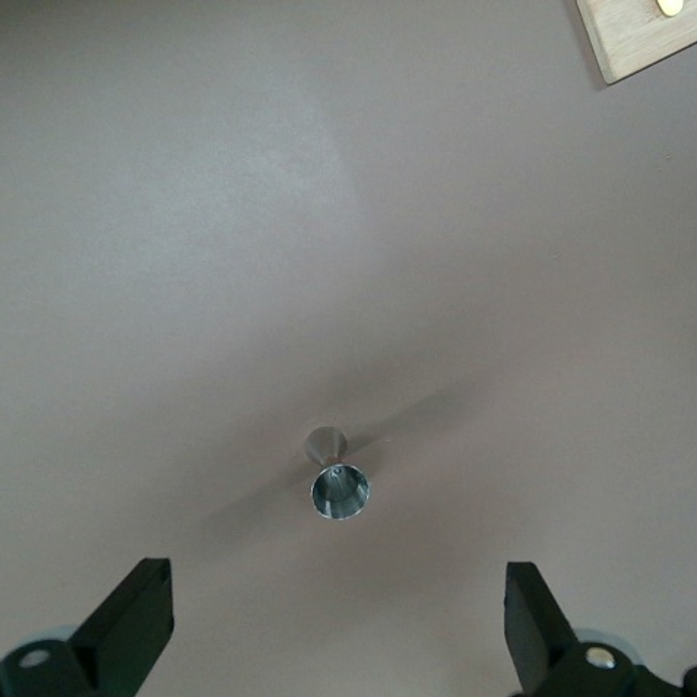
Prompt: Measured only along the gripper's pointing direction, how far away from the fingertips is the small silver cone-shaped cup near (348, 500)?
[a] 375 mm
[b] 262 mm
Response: a

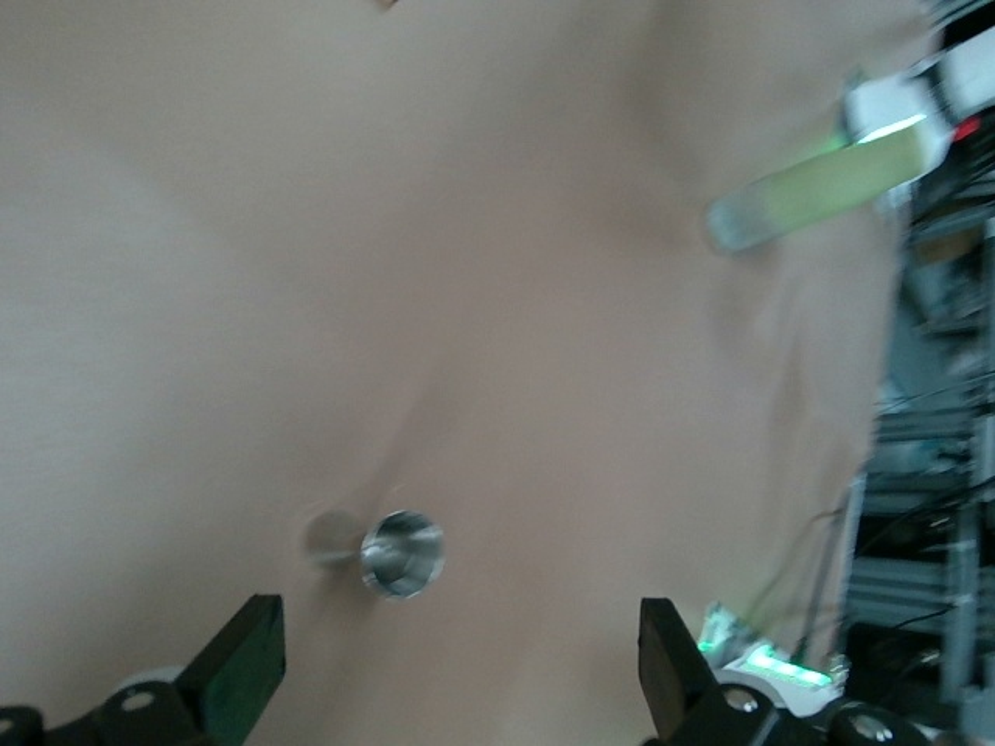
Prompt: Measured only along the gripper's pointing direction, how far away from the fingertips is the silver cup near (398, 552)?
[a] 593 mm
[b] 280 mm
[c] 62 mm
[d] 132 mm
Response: b

